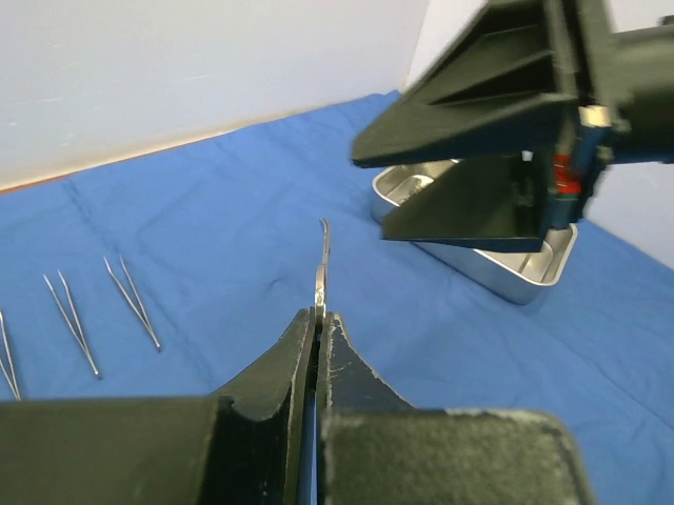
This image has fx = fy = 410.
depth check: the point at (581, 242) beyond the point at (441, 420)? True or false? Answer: true
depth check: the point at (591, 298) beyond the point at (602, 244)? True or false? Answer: false
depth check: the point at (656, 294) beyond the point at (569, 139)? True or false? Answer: true
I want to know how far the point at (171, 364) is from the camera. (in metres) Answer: 0.340 m
